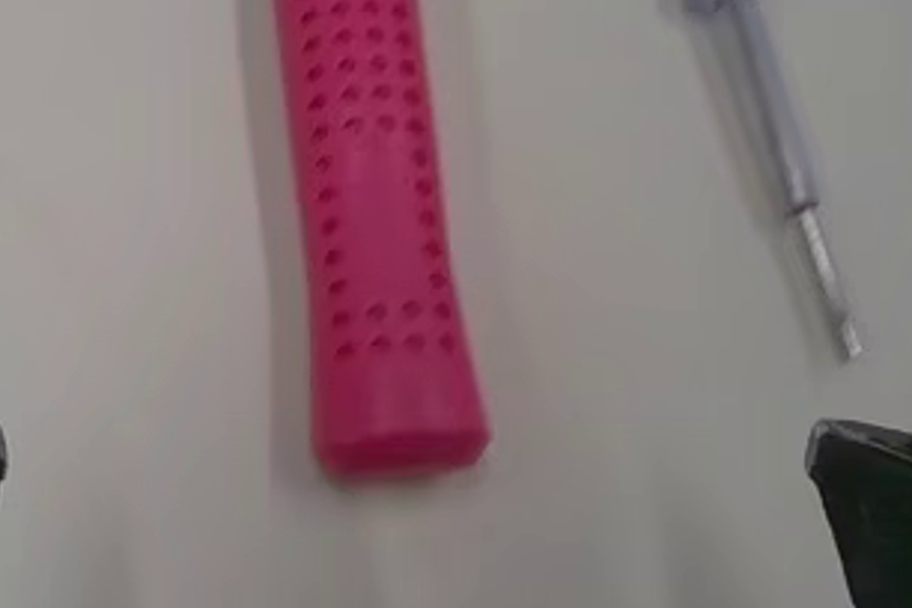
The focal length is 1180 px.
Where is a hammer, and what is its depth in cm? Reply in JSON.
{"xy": [397, 382], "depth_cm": 15.7}
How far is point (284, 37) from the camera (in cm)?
17.5
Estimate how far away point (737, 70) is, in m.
0.19
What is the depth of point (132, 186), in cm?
17.1
